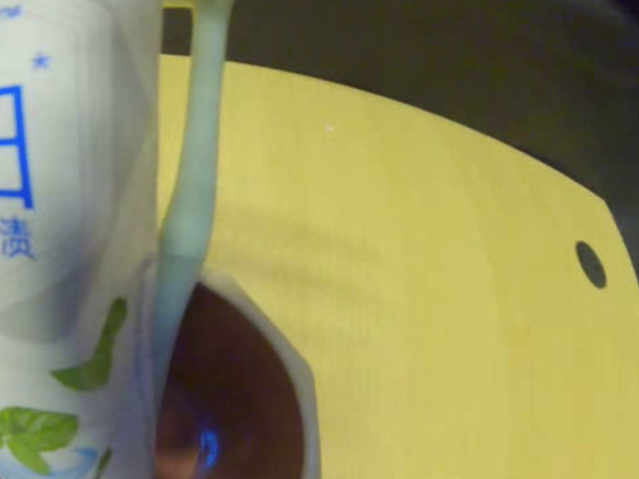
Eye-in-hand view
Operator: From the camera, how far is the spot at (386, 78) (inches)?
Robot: roughly 15.9 in
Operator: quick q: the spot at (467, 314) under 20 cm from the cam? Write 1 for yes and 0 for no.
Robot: 0
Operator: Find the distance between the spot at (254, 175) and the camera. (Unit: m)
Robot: roughly 0.290 m
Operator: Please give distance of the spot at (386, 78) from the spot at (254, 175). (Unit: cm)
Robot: roughly 21.7 cm
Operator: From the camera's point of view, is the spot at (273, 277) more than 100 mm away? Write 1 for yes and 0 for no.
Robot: 1
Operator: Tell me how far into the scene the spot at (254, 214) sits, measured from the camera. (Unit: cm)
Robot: roughly 27.0 cm
